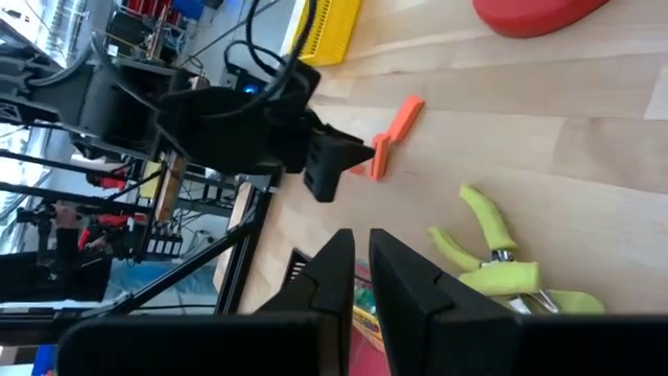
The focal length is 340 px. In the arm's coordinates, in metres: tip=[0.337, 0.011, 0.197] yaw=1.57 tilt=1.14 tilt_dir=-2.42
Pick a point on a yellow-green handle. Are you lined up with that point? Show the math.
Yellow-green handle: at (499, 240)
Going straight down, the gripper lands at: (613, 284)
Error right in the image ≈ -0.059 m
Error up in the image ≈ 0.038 m
Image right, in the arm's axes = (cos(yaw), sin(yaw)) = (cos(1.57), sin(1.57)) = (0.001, 1.000)
Image up, in the arm's axes = (-sin(yaw), cos(yaw)) = (-1.000, 0.001)
Move = error right × image right + error up × image up = -0.059 × (0.001, 1.000) + 0.038 × (-1.000, 0.001) = (-0.038, -0.059) m
Target = tip + move = (0.337, 0.011) + (-0.038, -0.059) = (0.299, -0.048) m
Distance to move = √((-0.038)² + (-0.059)²) = 0.070 m
Lined up (within 0.02 m)? 0.070 ≥ 0.02, so no
